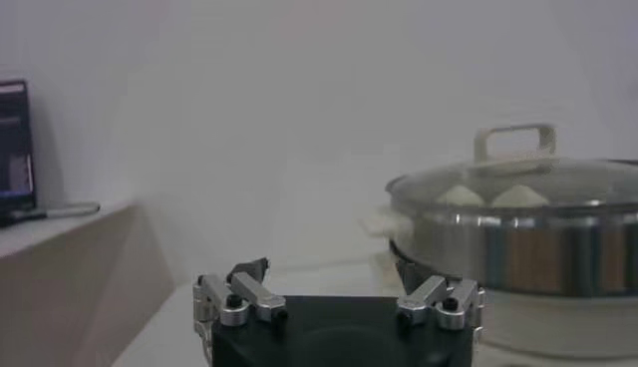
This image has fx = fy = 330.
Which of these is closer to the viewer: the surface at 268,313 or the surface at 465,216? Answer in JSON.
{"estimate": "surface at 268,313"}
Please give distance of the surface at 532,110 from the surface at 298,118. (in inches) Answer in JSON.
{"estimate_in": 19.1}
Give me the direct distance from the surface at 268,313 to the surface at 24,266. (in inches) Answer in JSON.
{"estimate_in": 33.7}
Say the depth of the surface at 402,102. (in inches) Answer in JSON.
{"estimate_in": 27.2}
